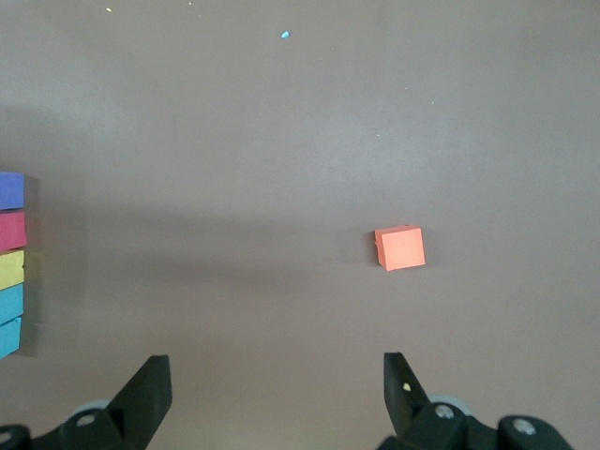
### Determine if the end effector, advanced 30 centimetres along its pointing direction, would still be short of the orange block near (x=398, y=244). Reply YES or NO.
YES.

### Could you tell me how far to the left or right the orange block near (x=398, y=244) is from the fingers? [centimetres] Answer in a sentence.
The TCP must translate sideways to align with the orange block near (x=398, y=244), by 16.5 centimetres to the right.

